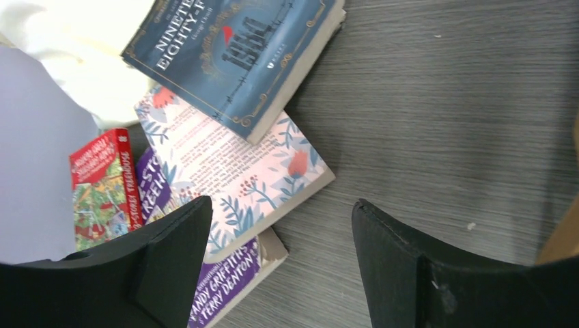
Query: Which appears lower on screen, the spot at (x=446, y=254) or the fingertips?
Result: the spot at (x=446, y=254)
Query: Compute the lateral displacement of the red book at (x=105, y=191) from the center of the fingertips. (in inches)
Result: left by 8.5 in
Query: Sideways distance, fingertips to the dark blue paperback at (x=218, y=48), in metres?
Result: left by 0.060 m
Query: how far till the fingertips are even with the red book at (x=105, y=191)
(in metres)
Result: 0.125 m
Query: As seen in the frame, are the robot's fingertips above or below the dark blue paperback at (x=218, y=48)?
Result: below
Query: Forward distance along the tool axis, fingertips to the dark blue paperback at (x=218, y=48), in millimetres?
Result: 184 mm
